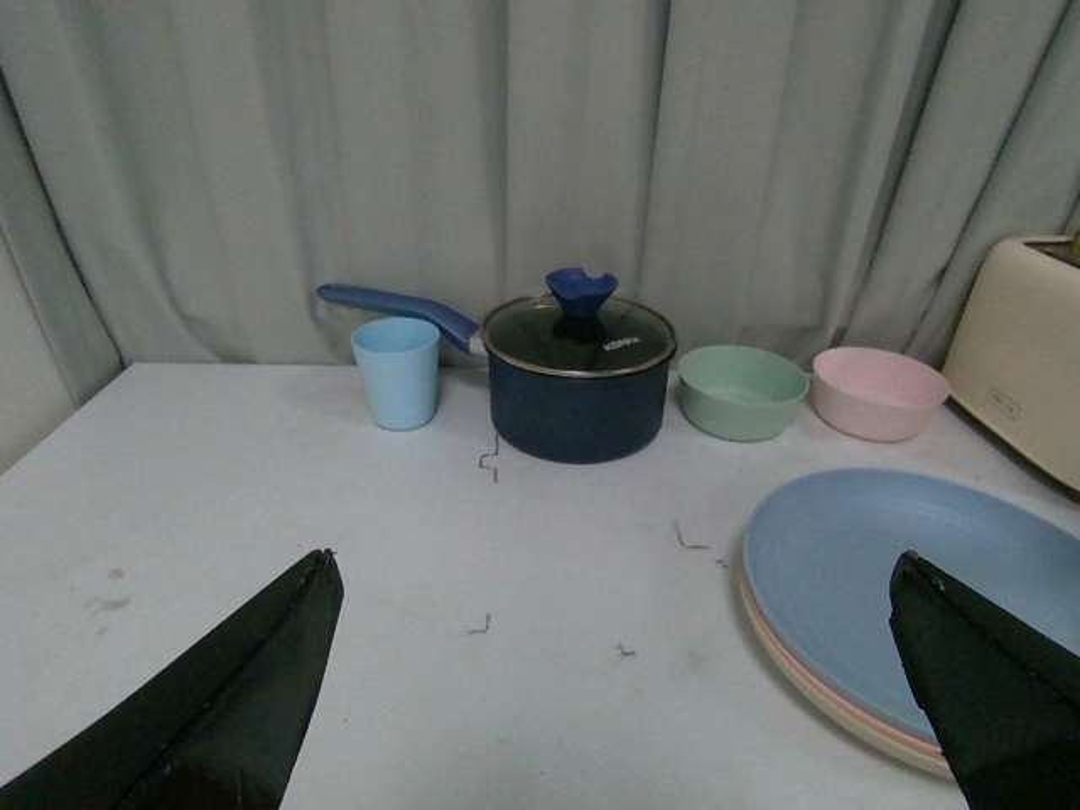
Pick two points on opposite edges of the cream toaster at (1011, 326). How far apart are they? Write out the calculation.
Real span ≈ 18.3 cm
Edges: (1011, 240), (1011, 446)
Apparent span = 446 − 240 = 206 px
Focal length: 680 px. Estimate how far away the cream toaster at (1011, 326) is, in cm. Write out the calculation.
Depth = focal length × real span / apparent span = 680 × 18.3 / 206 = 60.4 cm
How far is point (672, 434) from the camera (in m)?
0.615
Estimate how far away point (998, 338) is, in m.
0.599
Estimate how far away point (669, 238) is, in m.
0.609
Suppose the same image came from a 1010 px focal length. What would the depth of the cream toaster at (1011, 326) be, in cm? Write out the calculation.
Depth = focal length × real span / apparent span = 1010 × 18.3 / 206 = 89.7 cm
